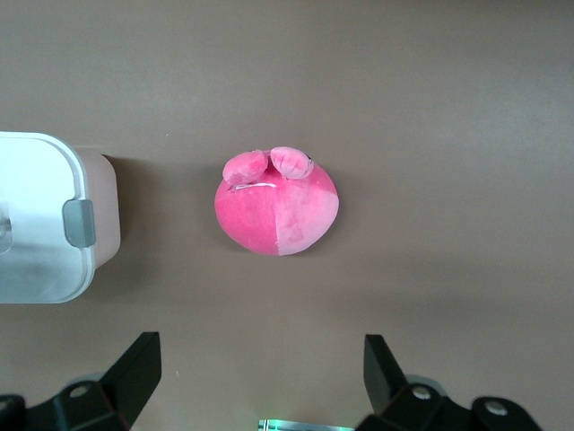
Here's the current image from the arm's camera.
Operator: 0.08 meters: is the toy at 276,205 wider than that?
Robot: Yes
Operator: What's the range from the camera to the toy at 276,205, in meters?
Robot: Depth: 0.467 meters.
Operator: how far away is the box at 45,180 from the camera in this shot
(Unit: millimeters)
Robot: The box at 45,180 sits about 449 millimeters away.
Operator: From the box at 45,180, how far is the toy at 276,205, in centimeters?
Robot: It's about 30.4 centimeters.
